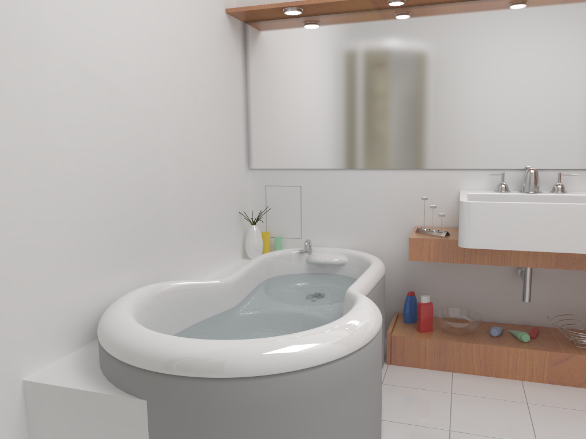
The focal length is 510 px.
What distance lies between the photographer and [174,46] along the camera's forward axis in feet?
7.72

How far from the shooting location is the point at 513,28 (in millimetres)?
2634

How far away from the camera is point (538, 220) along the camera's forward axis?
7.35 ft

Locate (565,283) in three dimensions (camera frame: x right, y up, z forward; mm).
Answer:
(1475, -349, 2751)

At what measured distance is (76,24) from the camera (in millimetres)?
1756

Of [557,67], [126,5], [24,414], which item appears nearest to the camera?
[24,414]

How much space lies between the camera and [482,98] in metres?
2.73

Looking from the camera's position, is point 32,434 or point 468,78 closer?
point 32,434

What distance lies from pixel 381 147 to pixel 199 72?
110 centimetres

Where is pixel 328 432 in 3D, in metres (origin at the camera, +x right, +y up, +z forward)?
(0.10, -0.63, 1.49)

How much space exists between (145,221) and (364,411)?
3.92 feet

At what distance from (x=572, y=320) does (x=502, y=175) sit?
0.89 m

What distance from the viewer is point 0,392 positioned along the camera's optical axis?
59.5 inches

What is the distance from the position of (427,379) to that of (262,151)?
5.34 feet

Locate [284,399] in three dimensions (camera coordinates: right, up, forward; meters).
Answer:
(-0.02, -0.50, 1.41)

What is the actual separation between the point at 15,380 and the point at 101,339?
280 mm

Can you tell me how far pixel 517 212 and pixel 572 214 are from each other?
221 millimetres

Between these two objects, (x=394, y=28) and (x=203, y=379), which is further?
(x=394, y=28)

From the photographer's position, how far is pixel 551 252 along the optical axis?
7.93ft

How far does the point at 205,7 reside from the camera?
2.62 meters

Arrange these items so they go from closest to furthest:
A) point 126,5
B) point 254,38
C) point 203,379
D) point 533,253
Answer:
point 203,379 < point 126,5 < point 533,253 < point 254,38

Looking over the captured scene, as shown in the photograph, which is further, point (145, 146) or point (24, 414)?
point (145, 146)

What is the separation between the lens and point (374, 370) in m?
1.65
